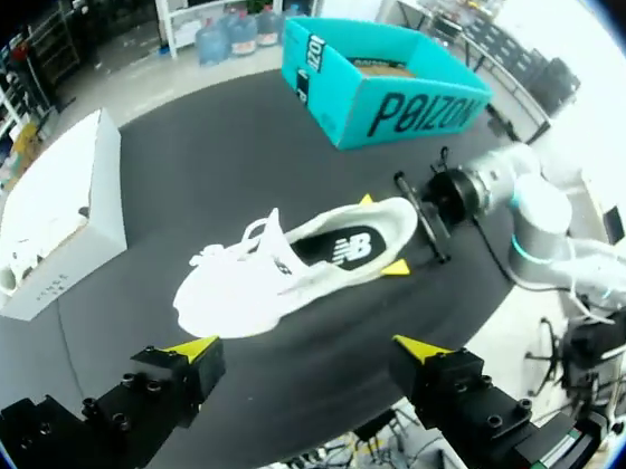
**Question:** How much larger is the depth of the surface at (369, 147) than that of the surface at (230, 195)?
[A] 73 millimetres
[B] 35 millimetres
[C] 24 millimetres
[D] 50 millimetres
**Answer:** [A]

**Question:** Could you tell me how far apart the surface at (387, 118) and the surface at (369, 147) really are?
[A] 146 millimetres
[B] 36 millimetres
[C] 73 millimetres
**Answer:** [C]

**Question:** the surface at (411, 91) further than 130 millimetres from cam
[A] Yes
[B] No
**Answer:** [A]

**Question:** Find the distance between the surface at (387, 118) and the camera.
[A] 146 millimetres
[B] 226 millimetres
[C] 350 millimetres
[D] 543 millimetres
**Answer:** [C]

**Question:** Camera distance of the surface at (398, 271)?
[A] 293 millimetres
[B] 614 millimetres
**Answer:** [A]

